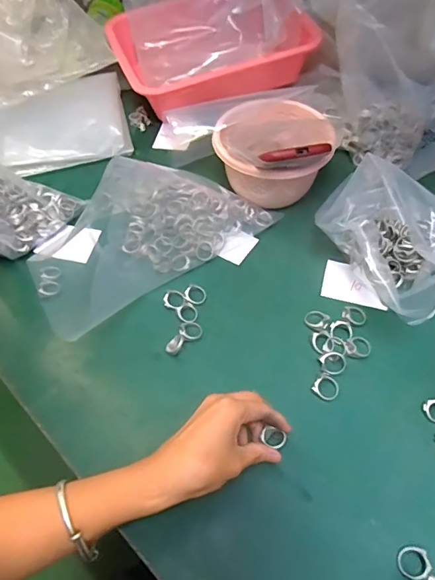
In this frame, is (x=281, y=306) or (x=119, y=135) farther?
(x=119, y=135)

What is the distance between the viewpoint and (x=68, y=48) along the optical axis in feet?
2.368

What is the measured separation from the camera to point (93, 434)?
0.452 meters

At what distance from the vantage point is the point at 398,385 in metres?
0.463

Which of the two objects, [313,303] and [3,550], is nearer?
[3,550]

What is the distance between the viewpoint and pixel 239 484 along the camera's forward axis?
1.336ft

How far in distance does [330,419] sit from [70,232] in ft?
1.262

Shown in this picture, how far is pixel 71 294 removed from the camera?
0.539 metres

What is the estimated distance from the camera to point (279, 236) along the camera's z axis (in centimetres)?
58.5

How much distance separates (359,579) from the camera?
36.3 cm

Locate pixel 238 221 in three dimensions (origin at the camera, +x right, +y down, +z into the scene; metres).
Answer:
(0.027, -0.089, 0.592)

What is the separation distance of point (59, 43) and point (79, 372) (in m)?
0.552

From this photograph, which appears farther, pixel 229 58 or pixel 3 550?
pixel 229 58

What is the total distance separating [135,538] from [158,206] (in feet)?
1.244

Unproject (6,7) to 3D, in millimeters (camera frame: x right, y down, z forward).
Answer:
(-337, -453, 732)

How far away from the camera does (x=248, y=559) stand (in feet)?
1.250

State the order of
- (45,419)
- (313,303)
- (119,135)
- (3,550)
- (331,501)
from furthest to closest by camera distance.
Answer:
(119,135) > (313,303) > (45,419) > (331,501) > (3,550)

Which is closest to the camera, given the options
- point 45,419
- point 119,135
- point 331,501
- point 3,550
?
point 3,550

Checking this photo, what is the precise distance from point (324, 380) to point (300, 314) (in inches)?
3.46

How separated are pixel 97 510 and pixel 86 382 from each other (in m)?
0.162

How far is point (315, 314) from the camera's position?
1.682 feet

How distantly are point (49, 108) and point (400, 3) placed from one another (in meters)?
0.566

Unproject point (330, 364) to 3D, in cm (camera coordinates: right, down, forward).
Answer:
(11.7, 7.8, 47.7)
